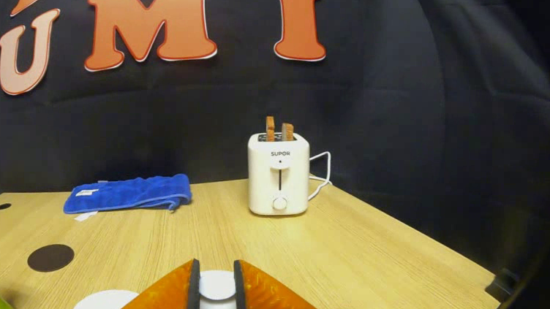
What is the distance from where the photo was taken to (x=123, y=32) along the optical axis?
46.5 cm

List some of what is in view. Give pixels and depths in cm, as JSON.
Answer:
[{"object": "table", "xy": [372, 264], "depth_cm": 28.6}, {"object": "teacup lid", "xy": [217, 285], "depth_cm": 11.3}]

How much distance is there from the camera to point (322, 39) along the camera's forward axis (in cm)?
65.4

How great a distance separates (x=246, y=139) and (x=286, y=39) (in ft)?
1.184

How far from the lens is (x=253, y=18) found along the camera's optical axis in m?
0.574

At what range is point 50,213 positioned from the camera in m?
0.363

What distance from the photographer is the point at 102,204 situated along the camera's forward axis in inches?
17.43

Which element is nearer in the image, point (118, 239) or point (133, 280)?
point (133, 280)

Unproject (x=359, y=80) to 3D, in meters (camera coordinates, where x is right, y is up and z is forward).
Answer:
(0.297, 0.274, 0.725)

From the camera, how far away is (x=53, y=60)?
402 mm

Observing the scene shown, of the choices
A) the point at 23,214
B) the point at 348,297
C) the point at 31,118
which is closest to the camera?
the point at 348,297

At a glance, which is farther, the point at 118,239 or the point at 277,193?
the point at 277,193

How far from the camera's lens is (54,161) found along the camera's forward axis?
1.600ft

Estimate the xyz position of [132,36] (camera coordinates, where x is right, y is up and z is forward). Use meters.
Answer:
(-0.362, 0.380, 0.478)

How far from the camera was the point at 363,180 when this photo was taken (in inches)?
29.72

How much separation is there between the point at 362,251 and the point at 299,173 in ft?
0.667

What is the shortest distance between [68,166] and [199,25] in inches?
24.73

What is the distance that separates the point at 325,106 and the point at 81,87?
73.5 cm
